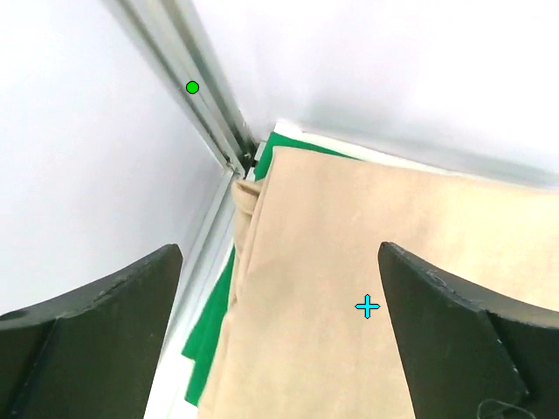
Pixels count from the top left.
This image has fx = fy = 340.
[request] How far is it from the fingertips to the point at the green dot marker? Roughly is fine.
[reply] 162 mm
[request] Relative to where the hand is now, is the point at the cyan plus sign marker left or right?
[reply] Right
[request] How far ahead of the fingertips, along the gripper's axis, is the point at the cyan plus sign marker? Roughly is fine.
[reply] 11 mm
